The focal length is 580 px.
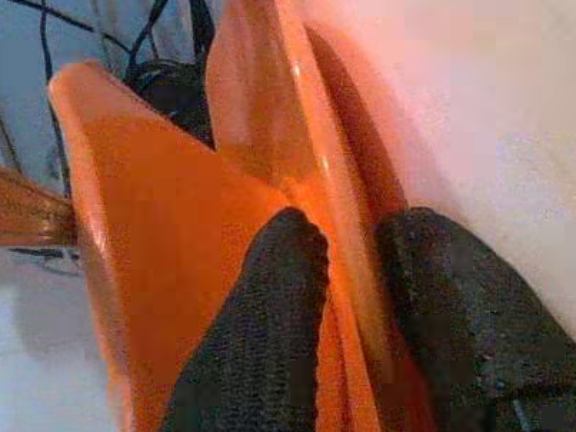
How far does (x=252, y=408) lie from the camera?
6.4cm

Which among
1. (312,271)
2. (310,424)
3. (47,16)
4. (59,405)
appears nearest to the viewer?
(310,424)

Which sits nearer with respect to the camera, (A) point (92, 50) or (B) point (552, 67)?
(B) point (552, 67)

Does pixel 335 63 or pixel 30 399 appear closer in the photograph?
pixel 335 63

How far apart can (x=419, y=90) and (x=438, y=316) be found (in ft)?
0.138

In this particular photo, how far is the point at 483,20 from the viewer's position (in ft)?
0.256

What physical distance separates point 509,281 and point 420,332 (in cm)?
1.4

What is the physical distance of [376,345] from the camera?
0.299ft

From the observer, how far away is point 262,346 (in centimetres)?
6.9

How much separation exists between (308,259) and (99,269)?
0.058 meters

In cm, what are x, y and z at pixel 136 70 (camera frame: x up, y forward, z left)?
(13.4, 54.0, 13.9)

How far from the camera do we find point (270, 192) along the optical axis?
19.7 cm

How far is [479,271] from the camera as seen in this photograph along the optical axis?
0.079 m

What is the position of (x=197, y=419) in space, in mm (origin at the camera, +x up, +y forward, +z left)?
(-22, 65, 10)

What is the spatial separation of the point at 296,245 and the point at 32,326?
27.01 inches

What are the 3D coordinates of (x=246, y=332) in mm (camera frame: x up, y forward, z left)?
(-14, 72, 5)

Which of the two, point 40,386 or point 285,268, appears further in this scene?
point 40,386

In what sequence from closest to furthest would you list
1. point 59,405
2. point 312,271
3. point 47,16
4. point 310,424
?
point 310,424 → point 312,271 → point 47,16 → point 59,405

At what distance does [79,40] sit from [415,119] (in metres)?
0.506

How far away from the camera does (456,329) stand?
7.3 cm

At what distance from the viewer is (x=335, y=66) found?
14.0 cm

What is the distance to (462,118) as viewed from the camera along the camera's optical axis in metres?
0.088
